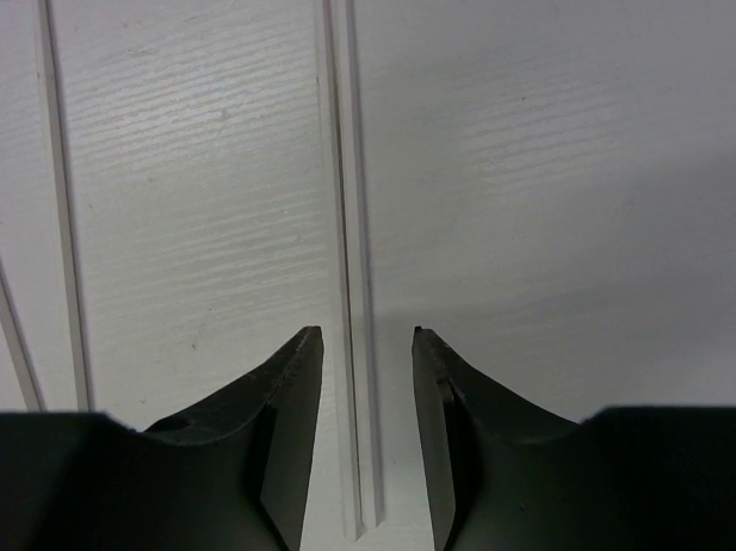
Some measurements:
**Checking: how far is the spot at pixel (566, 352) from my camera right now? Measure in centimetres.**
About 17.1 cm.

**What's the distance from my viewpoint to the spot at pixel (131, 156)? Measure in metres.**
About 0.171 m.

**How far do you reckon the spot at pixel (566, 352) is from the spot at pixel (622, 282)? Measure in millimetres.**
About 32 mm.

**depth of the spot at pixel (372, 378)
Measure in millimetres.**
About 182 mm.

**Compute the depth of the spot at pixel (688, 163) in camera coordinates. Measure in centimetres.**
About 15.1 cm.

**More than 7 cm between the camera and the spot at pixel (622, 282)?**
Yes.

